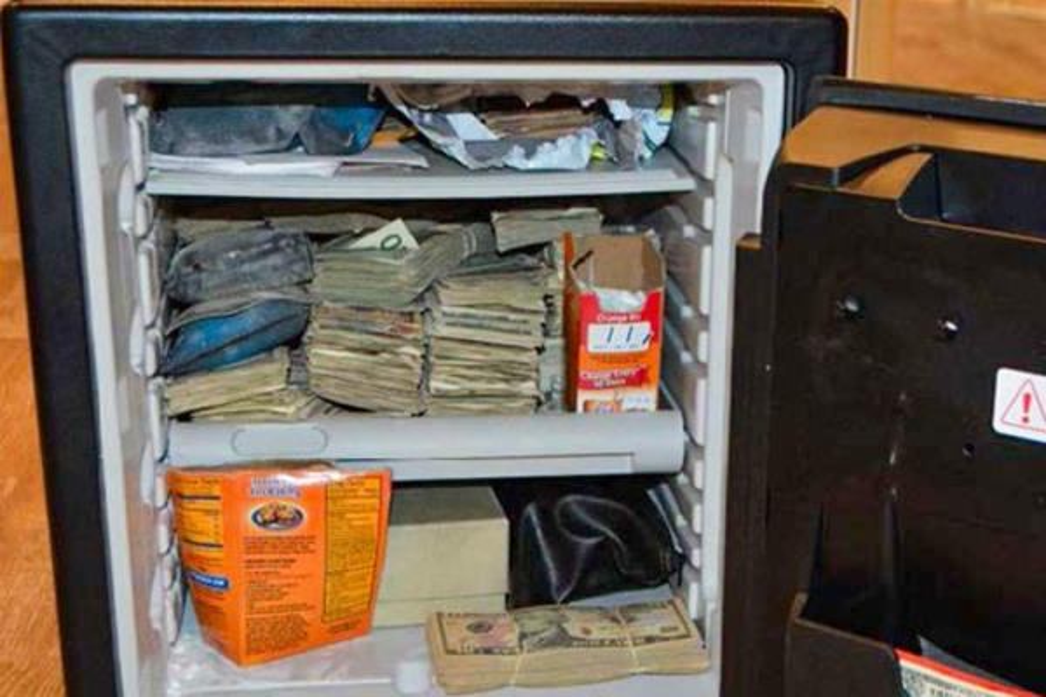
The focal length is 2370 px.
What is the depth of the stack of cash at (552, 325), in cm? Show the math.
Edges: (552, 242), (552, 411)
Real span ≈ 9.9 cm
Span in the image = 411 - 242 = 169 px
Depth = focal length × real span / span in the image = 2370 × 9.9 / 169 = 138.8 cm
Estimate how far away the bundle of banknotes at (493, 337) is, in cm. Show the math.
Edges: (500, 262), (500, 413)
Real span ≈ 8.7 cm
Span in the image = 413 - 262 = 151 px
Depth = focal length × real span / span in the image = 2370 × 8.7 / 151 = 136.5 cm
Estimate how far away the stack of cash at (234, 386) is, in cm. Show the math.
Edges: (164, 401), (290, 364)
Real span ≈ 7.4 cm
Span in the image = √((290 - 164)² + (401 - 364)²) = 131 px
Depth = focal length × real span / span in the image = 2370 × 7.4 / 131 = 133.9 cm
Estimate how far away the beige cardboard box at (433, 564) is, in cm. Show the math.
Edges: (421, 485), (421, 623)
Real span ≈ 8.1 cm
Span in the image = 623 - 485 = 138 px
Depth = focal length × real span / span in the image = 2370 × 8.1 / 138 = 139.1 cm
